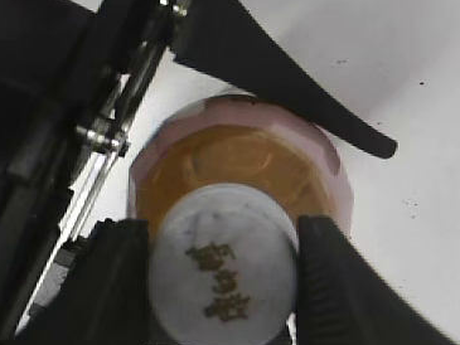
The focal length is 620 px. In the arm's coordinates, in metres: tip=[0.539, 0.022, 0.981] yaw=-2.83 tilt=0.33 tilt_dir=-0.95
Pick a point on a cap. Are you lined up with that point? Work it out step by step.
Cap: at (224, 270)
Going straight down, the gripper lands at: (225, 264)
Error right in the picture ≈ 0.001 m
Error up in the picture ≈ 0.003 m
Picture right, in the arm's axes = (cos(yaw), sin(yaw)) = (cos(-2.83), sin(-2.83)) = (-0.952, -0.307)
Picture up, in the arm's axes = (-sin(yaw), cos(yaw)) = (0.307, -0.952)
Move = error right × picture right + error up × picture up = 0.001 × (-0.952, -0.307) + 0.003 × (0.307, -0.952) = (0.000, -0.003) m
Goal = tip + move = (0.539, 0.022) + (0.000, -0.003) = (0.539, 0.019) m
Distance to move = √(0.000² + (-0.003)²) = 0.003 m
Lined up (within 0.02 m)? 0.003 < 0.02, so yes
